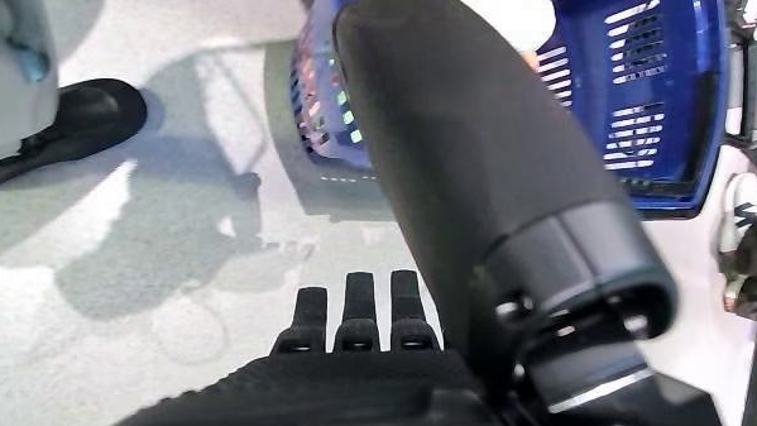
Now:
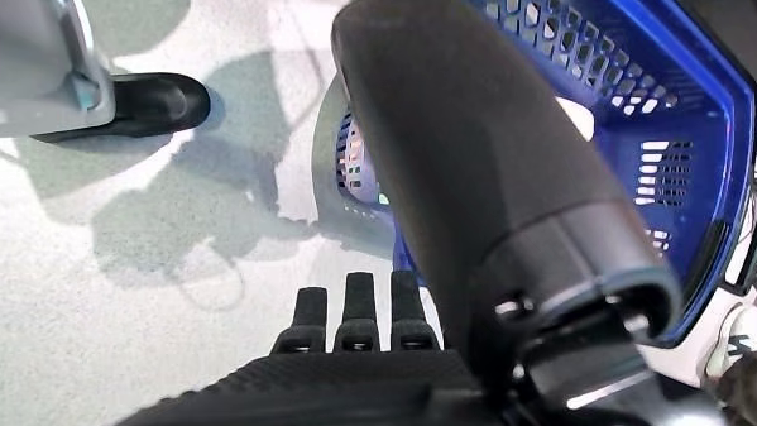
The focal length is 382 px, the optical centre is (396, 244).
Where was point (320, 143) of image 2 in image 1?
[275, 115]
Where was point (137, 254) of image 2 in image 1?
[120, 283]
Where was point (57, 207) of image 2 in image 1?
[19, 256]
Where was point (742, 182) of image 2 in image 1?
[718, 25]
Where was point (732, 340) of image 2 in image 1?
[737, 211]
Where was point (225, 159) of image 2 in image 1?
[180, 158]
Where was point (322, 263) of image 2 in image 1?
[313, 242]
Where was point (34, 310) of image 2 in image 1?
[31, 369]
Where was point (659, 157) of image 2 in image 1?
[625, 28]
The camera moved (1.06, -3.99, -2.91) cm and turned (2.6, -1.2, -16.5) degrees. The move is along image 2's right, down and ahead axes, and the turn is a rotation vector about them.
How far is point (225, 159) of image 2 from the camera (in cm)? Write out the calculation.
In image 1: (180, 158)
Lens distortion: small
Without the rotation = (180, 158) rotated by (-2.6, 1.2, 16.5) degrees = (223, 122)
Shift in y = 122 - 159 = -37 px
Pixels from centre = 122 - 244 = -122 px
Depth = (focal length * move down - pixels from centre * move ahead) / shift = (382 * (-3.99) - (-122) * (-2.91)) / (-37) = (-1524.18 - 355.02) / (-37) = -1879.2 / (-37) = 50.8 cm
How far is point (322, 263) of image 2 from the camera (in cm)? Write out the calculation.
In image 1: (313, 242)
Lens distortion: small
Without the rotation = (313, 242) rotated by (-2.6, 1.2, 16.5) degrees = (323, 237)
Shift in y = 237 - 263 = -26 px
Pixels from centre = 237 - 244 = -7 px
Depth = (focal length * move down - pixels from centre * move ahead) / shift = (382 * (-3.99) - (-7) * (-2.91)) / (-26) = (-1524.18 - 20.37) / (-26) = -1544.55 / (-26) = 59.4 cm
